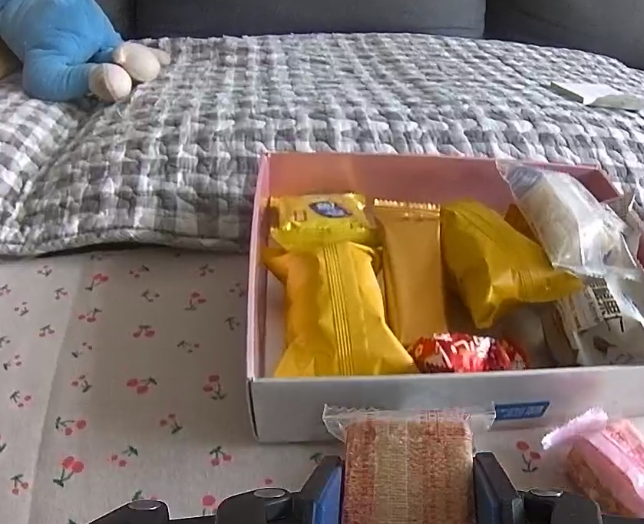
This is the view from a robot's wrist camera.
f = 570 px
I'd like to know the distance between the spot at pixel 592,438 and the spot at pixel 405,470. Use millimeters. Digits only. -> 140
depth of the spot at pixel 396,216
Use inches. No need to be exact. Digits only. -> 13
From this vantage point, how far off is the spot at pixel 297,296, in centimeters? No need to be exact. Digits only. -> 29
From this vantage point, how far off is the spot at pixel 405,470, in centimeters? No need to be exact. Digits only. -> 13
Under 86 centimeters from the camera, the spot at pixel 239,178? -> yes
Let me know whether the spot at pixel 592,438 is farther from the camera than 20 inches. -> no
